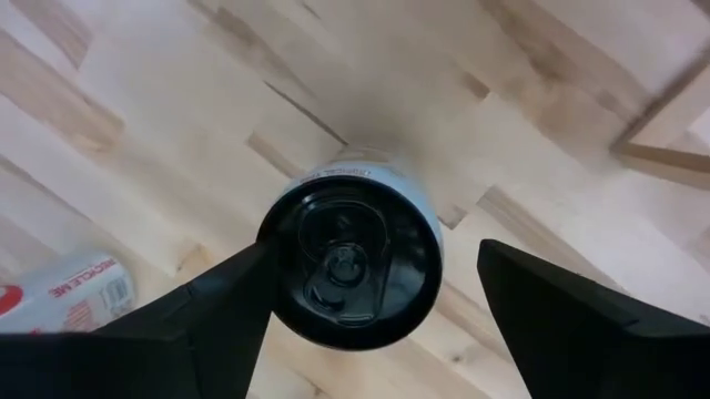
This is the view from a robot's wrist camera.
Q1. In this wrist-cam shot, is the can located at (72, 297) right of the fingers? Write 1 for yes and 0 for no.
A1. 0

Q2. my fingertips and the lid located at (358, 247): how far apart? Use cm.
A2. 0.9 cm

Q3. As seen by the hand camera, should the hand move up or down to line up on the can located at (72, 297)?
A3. down

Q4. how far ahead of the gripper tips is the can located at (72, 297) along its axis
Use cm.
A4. 10.4 cm

